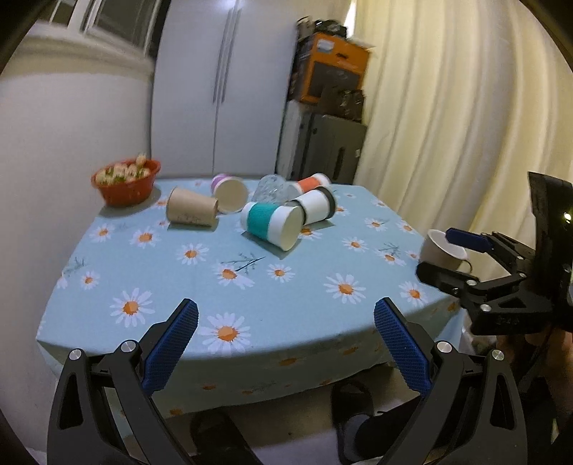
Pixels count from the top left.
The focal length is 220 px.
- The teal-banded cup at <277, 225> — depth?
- Around 34.0 cm.
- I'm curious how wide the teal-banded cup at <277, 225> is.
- Around 6.2 cm.
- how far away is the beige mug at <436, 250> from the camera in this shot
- Around 34.8 cm.
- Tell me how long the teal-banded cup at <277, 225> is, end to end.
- Around 10.4 cm.
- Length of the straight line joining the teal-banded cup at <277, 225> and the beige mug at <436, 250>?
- Around 29.9 cm.
